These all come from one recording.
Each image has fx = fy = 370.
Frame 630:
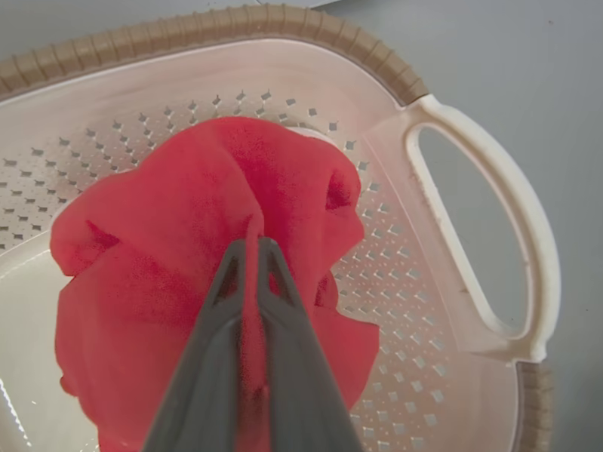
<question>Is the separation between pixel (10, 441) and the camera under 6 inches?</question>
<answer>No</answer>
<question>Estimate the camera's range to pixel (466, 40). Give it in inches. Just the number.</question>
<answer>13.9</answer>
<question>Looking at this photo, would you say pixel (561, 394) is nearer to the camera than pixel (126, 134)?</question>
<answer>No</answer>
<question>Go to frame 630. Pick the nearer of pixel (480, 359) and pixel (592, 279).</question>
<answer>pixel (480, 359)</answer>
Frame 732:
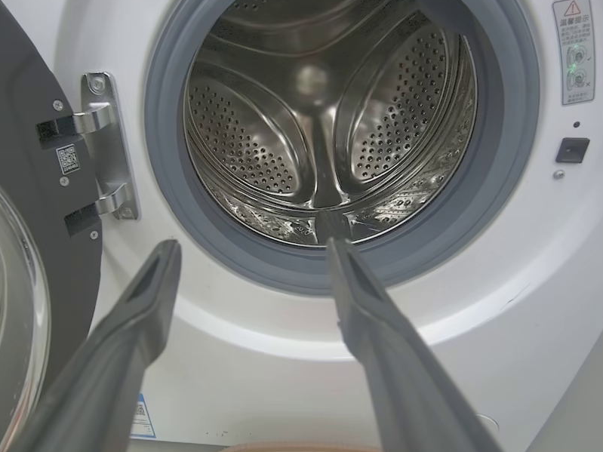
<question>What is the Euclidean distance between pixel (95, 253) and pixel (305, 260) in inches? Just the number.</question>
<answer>9.0</answer>
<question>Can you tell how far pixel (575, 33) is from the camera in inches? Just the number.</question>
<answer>11.7</answer>
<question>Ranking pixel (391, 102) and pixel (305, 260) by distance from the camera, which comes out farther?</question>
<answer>pixel (391, 102)</answer>
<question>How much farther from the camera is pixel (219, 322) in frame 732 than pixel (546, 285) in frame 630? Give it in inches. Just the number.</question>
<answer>11.0</answer>
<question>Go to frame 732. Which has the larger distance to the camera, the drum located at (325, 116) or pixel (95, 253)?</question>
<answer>drum located at (325, 116)</answer>
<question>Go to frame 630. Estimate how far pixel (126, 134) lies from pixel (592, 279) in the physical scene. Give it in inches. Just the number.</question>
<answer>16.3</answer>
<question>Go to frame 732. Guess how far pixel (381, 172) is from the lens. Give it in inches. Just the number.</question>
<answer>29.7</answer>
